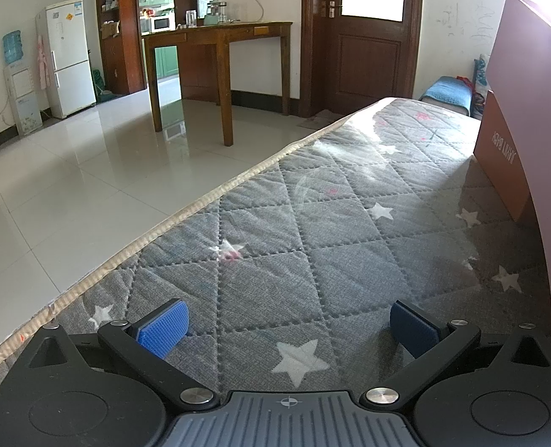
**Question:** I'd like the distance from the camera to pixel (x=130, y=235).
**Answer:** 139.6 cm

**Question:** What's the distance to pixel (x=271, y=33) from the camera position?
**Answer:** 206.8 cm

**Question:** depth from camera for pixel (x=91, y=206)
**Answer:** 161.0 cm

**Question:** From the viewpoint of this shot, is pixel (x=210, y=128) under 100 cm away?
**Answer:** No

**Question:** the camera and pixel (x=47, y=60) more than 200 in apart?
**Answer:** No

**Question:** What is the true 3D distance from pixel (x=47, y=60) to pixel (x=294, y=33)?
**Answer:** 320.1 cm

